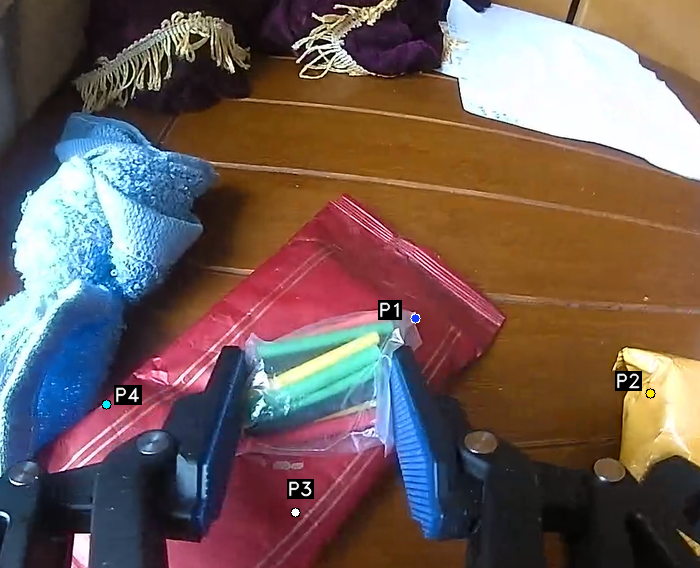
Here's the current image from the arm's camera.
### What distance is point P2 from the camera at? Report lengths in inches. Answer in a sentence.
Looking through the camera, point P2 is about 4.9 in away.

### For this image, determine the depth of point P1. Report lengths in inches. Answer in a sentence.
From where the picture was taken, point P1 is about 5.4 in away.

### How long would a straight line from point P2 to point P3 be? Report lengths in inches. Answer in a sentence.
A string stretched from point P2 to point P3 would measure 4.7 in.

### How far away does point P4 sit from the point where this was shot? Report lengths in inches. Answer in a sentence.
The photo places point P4 at a depth of 4.4 in.

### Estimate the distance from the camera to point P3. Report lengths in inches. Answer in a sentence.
Looking through the camera, point P3 is about 4.1 in away.

